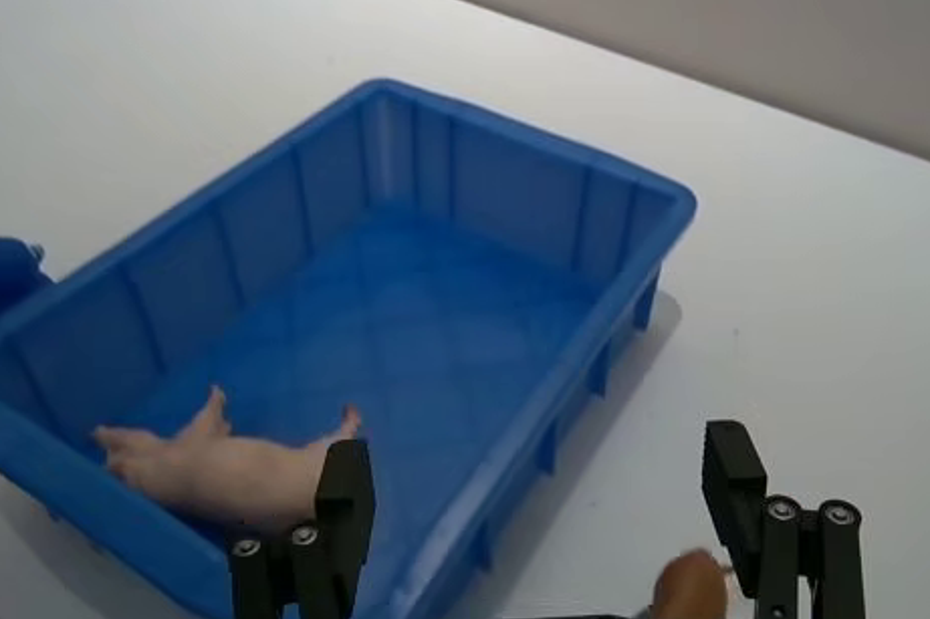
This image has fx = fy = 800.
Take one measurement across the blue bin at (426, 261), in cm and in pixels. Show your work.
Real span ≈ 18.3 cm
Opposite edges: (163, 216), (546, 471)
Span in pixels = √((546 − 163)² + (471 − 216)²) = 460 px
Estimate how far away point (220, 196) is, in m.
0.332
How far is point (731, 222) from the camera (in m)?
0.455
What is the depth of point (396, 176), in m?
0.431
